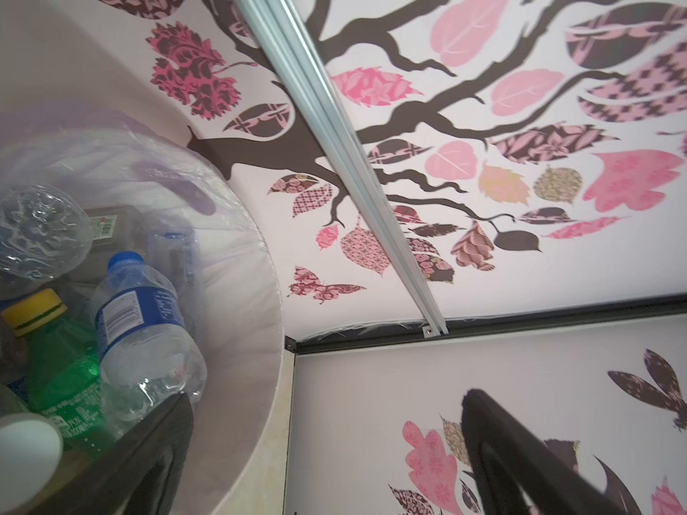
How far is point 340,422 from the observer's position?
2.580 ft

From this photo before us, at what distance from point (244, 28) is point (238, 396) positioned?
32.0cm

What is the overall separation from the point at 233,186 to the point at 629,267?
678mm

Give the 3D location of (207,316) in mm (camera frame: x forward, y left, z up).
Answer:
(351, 172, -68)

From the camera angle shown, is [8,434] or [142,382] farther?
[142,382]

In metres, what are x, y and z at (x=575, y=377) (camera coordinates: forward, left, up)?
(0.648, -0.482, -0.235)

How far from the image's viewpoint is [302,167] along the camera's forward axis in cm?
35.8

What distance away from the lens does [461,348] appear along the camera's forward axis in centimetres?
75.6

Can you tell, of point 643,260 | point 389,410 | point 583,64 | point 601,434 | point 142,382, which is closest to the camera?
point 142,382

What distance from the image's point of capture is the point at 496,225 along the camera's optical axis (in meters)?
0.45

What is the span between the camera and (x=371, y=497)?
69.1 centimetres

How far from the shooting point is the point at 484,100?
0.926ft

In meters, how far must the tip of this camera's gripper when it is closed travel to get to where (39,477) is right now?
0.17

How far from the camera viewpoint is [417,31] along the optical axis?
0.23 metres

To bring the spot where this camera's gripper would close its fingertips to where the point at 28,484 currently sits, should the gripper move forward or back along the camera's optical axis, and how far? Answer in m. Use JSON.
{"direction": "forward", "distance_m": 0.043}

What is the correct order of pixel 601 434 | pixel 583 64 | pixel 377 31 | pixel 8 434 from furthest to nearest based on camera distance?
pixel 601 434 > pixel 583 64 > pixel 377 31 > pixel 8 434

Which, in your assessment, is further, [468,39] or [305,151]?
[305,151]

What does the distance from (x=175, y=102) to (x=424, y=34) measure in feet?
0.81

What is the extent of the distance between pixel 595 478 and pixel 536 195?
1.748ft

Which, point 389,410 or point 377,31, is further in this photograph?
point 389,410

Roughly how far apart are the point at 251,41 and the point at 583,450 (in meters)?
0.83

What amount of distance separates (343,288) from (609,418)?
0.56 meters

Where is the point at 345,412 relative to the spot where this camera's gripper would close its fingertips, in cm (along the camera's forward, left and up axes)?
(69.8, -0.9, -34.3)

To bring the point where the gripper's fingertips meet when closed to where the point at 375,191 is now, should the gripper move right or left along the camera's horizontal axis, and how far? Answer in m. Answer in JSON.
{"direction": "right", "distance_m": 0.042}

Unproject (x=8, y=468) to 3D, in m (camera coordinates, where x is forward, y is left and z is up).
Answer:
(0.134, 0.164, -0.097)

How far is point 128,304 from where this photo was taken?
205 mm

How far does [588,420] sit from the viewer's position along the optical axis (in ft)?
2.01
